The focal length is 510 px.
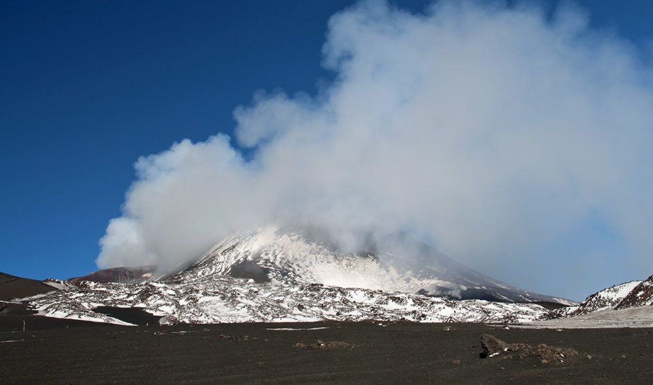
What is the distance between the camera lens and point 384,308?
7962 centimetres

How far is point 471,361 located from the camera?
69.7ft

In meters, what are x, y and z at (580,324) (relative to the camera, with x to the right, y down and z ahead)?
(21.09, 10.99, 42.78)

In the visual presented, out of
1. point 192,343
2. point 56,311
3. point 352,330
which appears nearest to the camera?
point 192,343

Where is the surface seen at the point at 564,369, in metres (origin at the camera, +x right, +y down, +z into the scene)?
(8.35, 6.20, 18.06)

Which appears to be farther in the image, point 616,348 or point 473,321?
point 473,321

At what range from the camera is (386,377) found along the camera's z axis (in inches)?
731

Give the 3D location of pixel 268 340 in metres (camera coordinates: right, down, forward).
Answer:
(-3.77, 9.58, 33.19)

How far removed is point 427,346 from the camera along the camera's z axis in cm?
2852

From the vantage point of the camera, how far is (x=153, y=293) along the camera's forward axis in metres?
77.1

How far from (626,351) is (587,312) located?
4416cm

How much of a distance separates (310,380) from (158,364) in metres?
8.58

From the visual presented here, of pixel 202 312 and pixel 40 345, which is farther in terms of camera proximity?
pixel 202 312

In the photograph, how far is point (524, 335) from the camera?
105ft

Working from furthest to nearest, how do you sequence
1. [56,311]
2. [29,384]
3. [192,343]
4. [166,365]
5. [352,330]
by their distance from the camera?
[56,311] > [352,330] > [192,343] > [166,365] > [29,384]

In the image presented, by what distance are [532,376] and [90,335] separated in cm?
3360

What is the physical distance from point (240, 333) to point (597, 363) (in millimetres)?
27672

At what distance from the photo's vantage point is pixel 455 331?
40.2m

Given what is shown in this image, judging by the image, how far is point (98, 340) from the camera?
34.8 metres

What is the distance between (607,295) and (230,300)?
163 feet

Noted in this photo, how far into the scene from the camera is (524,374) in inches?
690

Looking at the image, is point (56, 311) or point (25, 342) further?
point (56, 311)

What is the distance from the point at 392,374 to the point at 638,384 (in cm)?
787
